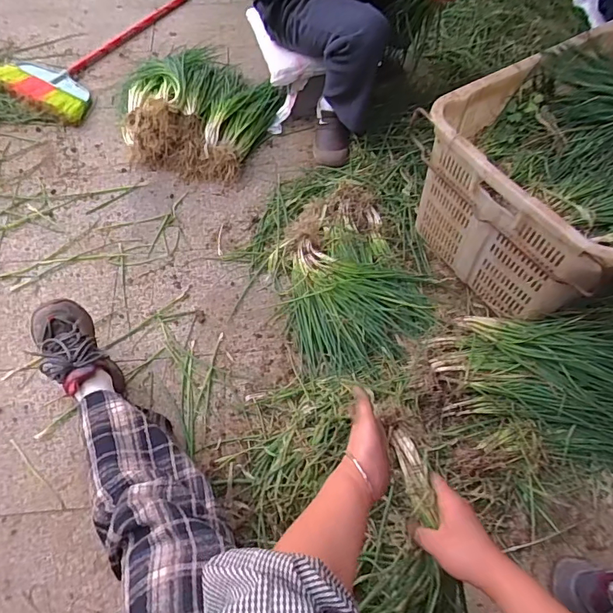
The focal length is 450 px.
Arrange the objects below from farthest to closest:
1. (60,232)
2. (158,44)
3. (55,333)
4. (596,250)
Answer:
(158,44)
(60,232)
(55,333)
(596,250)

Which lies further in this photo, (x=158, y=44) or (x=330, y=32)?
(x=158, y=44)

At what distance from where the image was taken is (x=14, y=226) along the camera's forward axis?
1.211 m

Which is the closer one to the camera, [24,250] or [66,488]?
[66,488]

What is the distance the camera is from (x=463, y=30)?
1418 millimetres

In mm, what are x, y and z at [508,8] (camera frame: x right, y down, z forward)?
(600, -884, 1325)

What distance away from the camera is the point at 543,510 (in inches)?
33.59

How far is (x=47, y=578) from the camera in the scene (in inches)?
32.58

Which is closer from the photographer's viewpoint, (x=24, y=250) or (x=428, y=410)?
(x=428, y=410)

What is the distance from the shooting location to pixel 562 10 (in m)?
1.344

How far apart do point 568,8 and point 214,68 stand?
1.059m

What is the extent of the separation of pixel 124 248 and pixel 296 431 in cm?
67.0

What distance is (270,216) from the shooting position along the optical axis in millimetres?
1204

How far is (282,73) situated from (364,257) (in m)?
0.548

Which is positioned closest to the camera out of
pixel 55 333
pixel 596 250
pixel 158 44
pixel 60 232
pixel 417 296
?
pixel 596 250

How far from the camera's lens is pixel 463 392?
36.44 inches

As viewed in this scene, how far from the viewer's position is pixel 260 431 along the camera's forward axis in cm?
93.8

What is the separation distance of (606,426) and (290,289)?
2.348 ft

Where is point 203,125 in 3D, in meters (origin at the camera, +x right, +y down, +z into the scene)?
(-0.283, -0.495, 1.224)

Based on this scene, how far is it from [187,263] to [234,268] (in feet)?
0.405

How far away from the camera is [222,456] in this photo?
36.34 inches

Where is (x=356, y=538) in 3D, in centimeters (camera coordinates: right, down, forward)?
(4.8, 22.0, 42.2)

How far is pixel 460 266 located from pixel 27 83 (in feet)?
4.752
